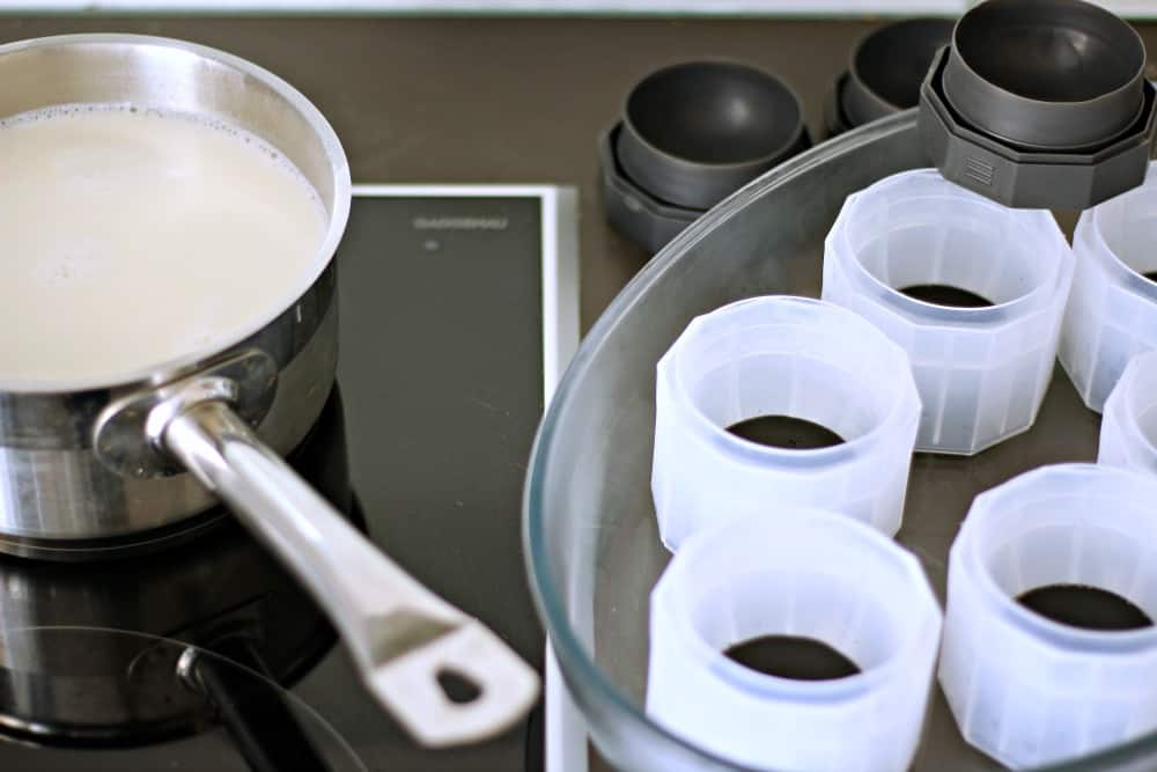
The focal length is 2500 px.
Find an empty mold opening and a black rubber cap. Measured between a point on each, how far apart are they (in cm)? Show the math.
Empty mold opening: at (789, 373), depth ~ 78.5 cm
Black rubber cap: at (707, 131), depth ~ 92.7 cm
Difference across the image ~ 9.2 cm
Depth difference = 92.7 - 78.5 = 14.2 cm
Distance = sqrt(difference across the image**2 + depth difference**2) = sqrt(9.2**2 + 14.2**2) = 16.9 cm
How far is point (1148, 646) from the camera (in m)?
0.67
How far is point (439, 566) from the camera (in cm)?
80.6
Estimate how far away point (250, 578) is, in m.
0.80
